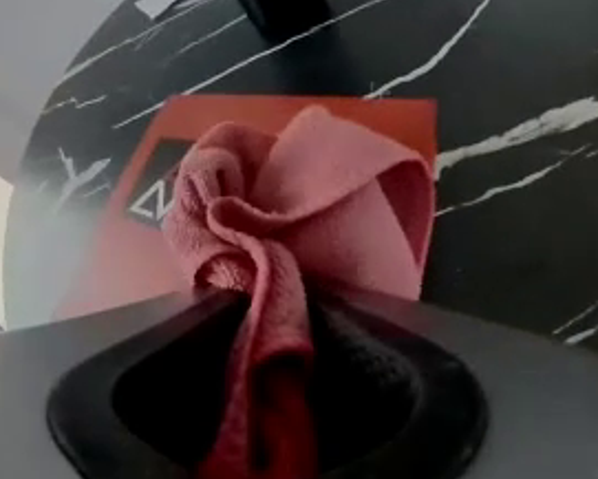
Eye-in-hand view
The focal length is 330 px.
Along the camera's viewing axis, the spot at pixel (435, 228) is 15.8 cm out.
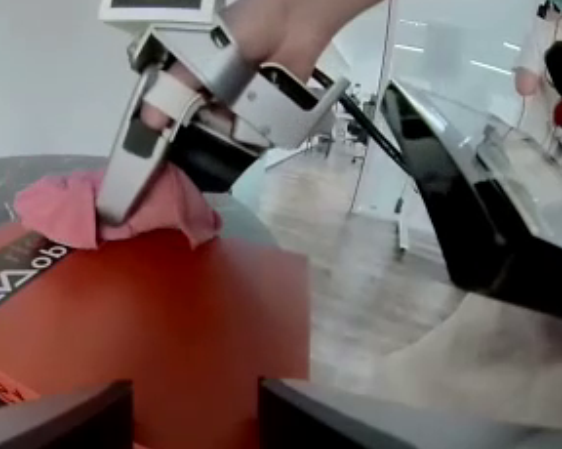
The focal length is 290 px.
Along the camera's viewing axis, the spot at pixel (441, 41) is 217.2 cm out.
